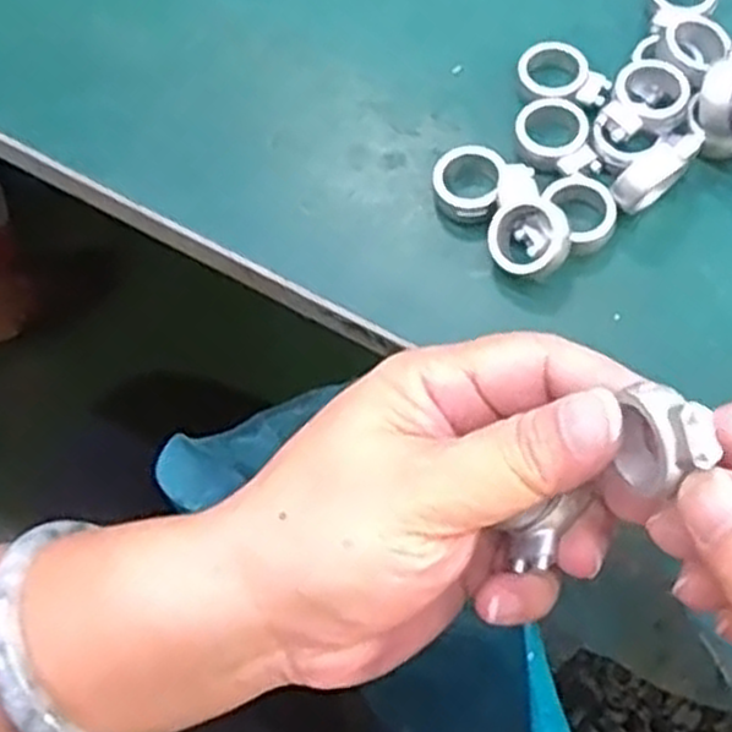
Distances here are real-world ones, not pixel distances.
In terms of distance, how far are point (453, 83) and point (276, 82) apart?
0.217 ft

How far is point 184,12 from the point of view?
36.8cm

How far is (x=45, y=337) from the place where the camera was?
3.723 feet

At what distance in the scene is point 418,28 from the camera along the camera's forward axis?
35.6cm

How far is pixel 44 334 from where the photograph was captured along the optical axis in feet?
3.722

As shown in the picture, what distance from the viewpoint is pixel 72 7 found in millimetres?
372

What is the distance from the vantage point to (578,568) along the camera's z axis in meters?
0.235

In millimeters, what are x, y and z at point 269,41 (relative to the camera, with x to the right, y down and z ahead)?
(-36, -126, 358)

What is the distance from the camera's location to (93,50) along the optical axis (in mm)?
360

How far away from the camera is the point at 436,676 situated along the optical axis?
0.566 m

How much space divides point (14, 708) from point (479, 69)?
0.253m

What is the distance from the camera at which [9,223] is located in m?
1.181

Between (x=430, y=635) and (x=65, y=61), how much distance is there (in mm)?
251

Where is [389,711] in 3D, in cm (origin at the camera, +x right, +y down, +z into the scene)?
(1.7, 21.0, 58.2)

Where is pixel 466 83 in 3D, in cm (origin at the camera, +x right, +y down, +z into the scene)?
(3.8, -10.7, 34.0)

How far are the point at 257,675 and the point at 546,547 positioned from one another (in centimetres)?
7.9

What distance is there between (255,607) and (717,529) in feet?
0.353

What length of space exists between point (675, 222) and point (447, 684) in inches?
14.15
